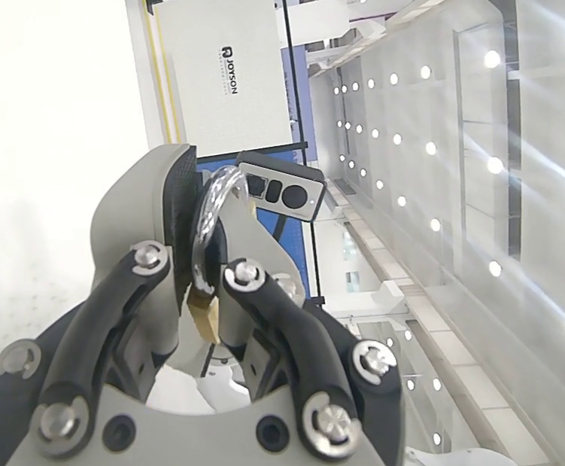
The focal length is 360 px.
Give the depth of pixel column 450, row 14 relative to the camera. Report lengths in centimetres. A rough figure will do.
453 centimetres.

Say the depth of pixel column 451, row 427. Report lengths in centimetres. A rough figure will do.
545 centimetres.

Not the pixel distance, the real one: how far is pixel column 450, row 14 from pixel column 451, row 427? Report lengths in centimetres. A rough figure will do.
528 centimetres.

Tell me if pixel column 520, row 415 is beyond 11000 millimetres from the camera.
No.

